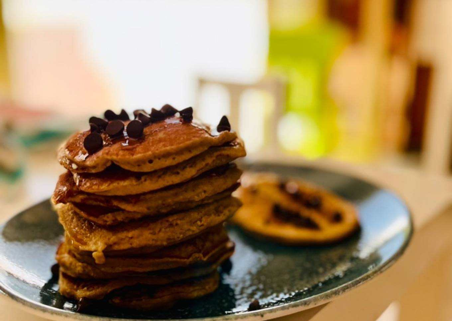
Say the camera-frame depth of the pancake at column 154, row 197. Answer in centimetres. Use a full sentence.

The pancake at column 154, row 197 appears at a camera distance of 40.7 cm.

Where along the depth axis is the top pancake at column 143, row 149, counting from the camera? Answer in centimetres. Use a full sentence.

Measured from the camera, the top pancake at column 143, row 149 is 39.9 cm away.

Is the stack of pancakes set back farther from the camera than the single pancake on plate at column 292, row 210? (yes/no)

no

